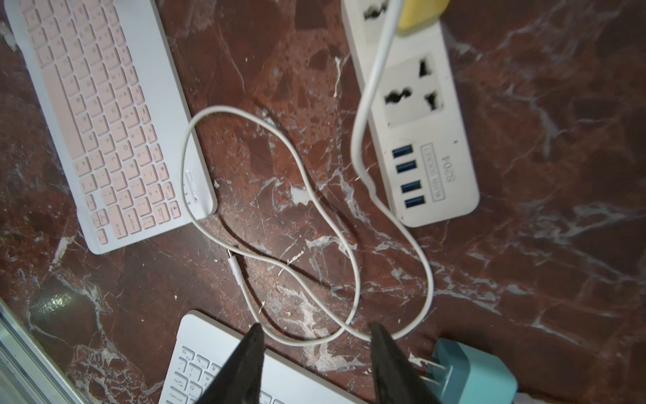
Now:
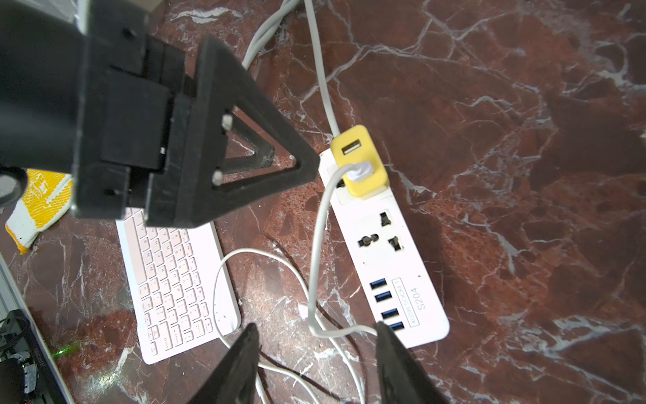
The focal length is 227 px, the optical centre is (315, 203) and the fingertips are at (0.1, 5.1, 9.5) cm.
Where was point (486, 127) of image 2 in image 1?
out of view
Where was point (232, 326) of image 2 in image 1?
[206, 210]
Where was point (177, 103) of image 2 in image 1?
out of view
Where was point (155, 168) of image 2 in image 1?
out of view
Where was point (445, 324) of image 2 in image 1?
[475, 198]
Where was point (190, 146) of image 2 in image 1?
out of view
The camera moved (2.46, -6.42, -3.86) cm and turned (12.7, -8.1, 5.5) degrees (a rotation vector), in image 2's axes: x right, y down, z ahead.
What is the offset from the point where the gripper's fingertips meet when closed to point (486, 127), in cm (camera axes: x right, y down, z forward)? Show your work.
Match in image 1: out of view, so can't triangulate
Depth ≈ 18.9 cm
Right of the camera ≈ 14.3 cm
Down from the camera ≈ -5.9 cm
Offset = (right, down, depth) - fingertips = (14.3, -5.9, 18.9) - (0.1, 5.1, 9.5) = (14.2, -11.0, 9.4) cm
Between the fingers? no
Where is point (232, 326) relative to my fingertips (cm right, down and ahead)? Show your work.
Match in image 1: (206, 210)
Lens distortion: small, but non-square pixels can throw off triangulation
Depth ≈ 24.3 cm
Right of the camera ≈ -8.9 cm
Down from the camera ≈ 12.3 cm
Offset = (right, down, depth) - fingertips = (-8.9, 12.3, 24.3) - (0.1, 5.1, 9.5) = (-9.0, 7.2, 14.8) cm
Between the fingers? no
